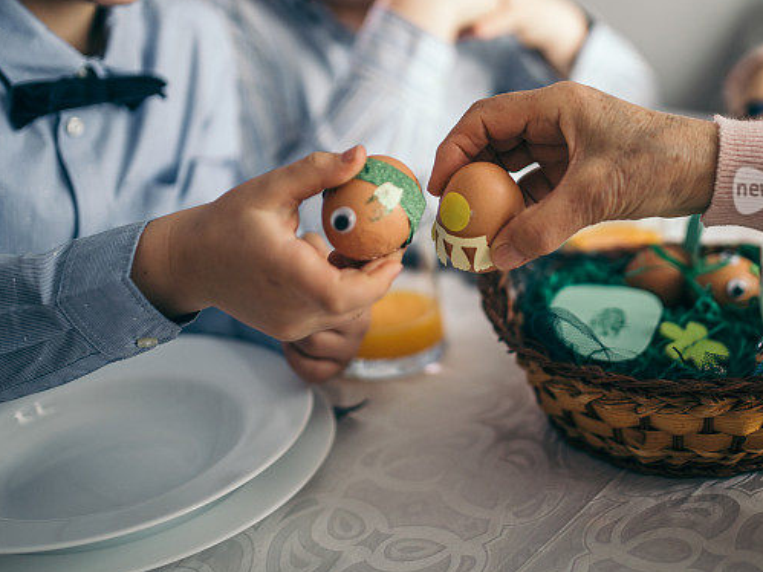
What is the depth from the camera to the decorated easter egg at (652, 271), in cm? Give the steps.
Edge pixels: (624, 276), (686, 276)
Real size parallel to the image plane ≈ 6.0 cm
Size in pixels = 686 − 624 = 62 px
Focal length ≈ 790 px
Distance = focal length × real size ÷ size in pixels = 790 × 6.0 ÷ 62 = 76.5 cm
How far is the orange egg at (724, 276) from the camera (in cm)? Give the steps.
Edge pixels: (694, 279), (761, 280)
Real size parallel to the image plane ≈ 6.1 cm
Size in pixels = √((761 − 694)² + (280 − 279)²) = 67 px
Distance = focal length × real size ÷ size in pixels = 790 × 6.1 ÷ 67 = 71.9 cm
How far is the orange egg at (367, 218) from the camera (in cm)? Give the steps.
Edge pixels: (370, 155), (370, 263)
Real size parallel to the image plane ≈ 8.5 cm
Size in pixels = 263 − 155 = 108 px
Distance = focal length × real size ÷ size in pixels = 790 × 8.5 ÷ 108 = 62.2 cm
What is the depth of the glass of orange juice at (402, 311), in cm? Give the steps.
Edge pixels: (429, 241), (369, 380)
Real size parallel to the image plane ≈ 15.4 cm
Size in pixels = √((429 − 369)² + (380 − 241)²) = 151 px
Distance = focal length × real size ÷ size in pixels = 790 × 15.4 ÷ 151 = 80.6 cm
